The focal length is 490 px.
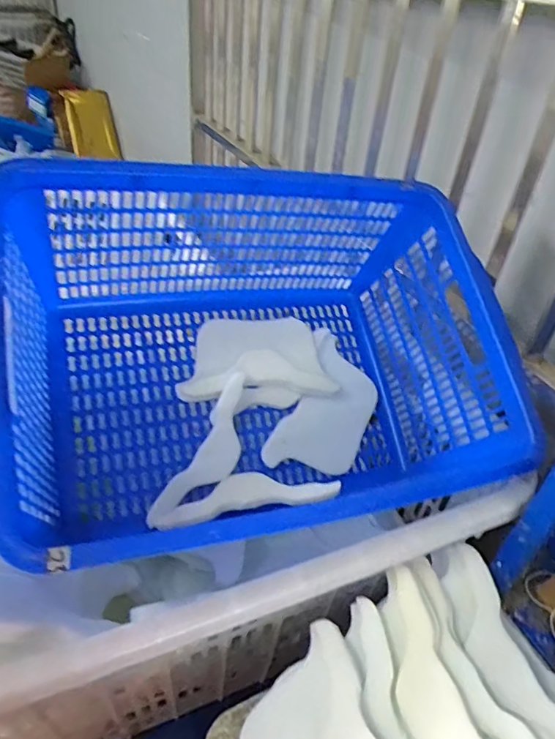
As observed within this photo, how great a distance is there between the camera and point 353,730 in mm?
422

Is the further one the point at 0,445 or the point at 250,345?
the point at 250,345

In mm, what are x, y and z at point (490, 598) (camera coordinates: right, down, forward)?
(221, 238, 512)

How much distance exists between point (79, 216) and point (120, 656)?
46.1cm

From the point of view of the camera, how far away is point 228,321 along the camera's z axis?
2.534 feet

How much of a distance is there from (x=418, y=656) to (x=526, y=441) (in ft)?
0.88

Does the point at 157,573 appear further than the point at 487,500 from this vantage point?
Yes

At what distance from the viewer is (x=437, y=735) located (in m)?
0.43

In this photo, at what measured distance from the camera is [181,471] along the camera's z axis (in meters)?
0.66

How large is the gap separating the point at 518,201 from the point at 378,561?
0.45m

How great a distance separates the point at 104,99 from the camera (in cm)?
238.0

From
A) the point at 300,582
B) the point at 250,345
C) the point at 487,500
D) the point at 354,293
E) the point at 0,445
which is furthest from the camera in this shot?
the point at 354,293

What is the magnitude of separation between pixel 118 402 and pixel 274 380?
0.735 ft

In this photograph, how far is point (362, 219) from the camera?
0.70m

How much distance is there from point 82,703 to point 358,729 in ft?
0.97

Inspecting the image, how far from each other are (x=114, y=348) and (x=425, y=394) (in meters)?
0.46

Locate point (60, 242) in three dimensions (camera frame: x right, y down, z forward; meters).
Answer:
(-0.266, -0.155, 0.603)

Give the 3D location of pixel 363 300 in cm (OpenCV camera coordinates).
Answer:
(14.6, -11.8, 83.8)

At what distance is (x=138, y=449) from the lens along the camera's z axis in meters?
0.66

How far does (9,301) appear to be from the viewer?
496 mm

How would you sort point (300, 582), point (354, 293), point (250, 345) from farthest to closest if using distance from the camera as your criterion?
point (354, 293)
point (250, 345)
point (300, 582)

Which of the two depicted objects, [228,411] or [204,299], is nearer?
[228,411]

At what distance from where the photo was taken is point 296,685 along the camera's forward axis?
0.47 m
